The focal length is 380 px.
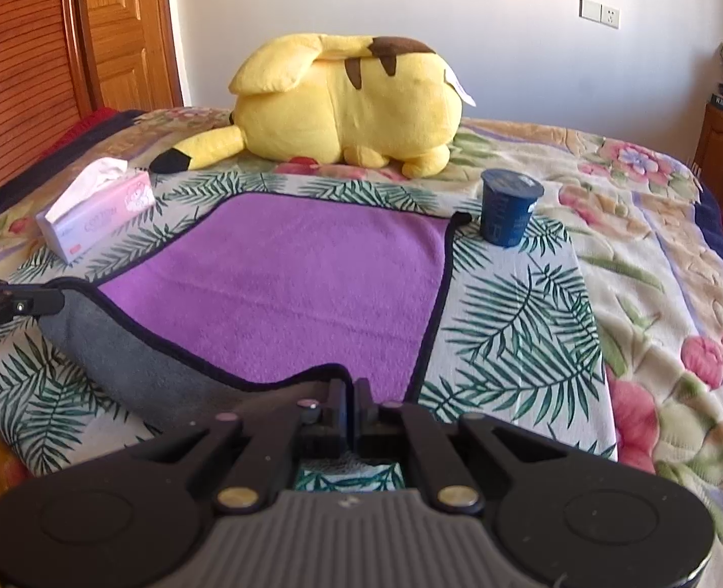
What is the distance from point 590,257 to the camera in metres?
0.379

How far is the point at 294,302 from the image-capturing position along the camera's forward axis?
0.290m

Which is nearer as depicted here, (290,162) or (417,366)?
(417,366)

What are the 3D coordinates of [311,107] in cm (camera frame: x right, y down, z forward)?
(-7.2, -27.8, 50.4)

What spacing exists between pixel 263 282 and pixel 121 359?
14.3cm

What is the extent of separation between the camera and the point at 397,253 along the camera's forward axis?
0.339 meters

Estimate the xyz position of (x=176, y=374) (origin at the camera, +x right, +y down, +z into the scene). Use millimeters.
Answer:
(-98, 43, 179)

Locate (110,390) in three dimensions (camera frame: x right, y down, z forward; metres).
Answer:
(-0.159, 0.061, 0.193)

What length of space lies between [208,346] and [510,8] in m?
1.470

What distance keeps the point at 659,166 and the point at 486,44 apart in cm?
87.5

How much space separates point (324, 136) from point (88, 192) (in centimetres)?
34.1

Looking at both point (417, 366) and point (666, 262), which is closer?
point (417, 366)

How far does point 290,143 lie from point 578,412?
1.661 ft

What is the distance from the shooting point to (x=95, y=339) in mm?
190

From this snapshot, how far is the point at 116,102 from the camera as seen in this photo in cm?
116.9

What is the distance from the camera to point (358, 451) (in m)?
0.090

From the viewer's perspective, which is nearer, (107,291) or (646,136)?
(107,291)

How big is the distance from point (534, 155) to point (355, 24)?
1.066 meters

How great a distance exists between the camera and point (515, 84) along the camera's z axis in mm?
1187

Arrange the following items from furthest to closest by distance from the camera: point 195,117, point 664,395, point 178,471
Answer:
point 195,117, point 664,395, point 178,471

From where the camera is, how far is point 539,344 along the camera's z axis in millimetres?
264

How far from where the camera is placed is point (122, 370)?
0.604 ft

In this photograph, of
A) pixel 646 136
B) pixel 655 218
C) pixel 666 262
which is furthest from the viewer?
pixel 646 136
